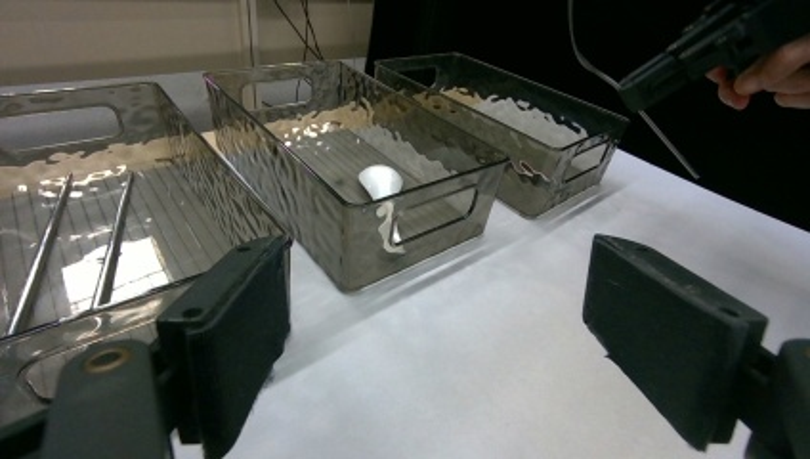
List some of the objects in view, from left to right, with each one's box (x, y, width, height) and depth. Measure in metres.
- clear gray plastic basket: [0, 82, 288, 346], 0.331 m
- silver metal chopstick: [6, 172, 67, 163], 0.262 m
- silver metal chopstick: [90, 172, 46, 138], 0.263 m
- clear gray plastic basket: [204, 61, 304, 230], 0.471 m
- white plastic spoon: [359, 164, 44, 79], 0.383 m
- clear gray plastic basket: [374, 54, 255, 164], 0.509 m

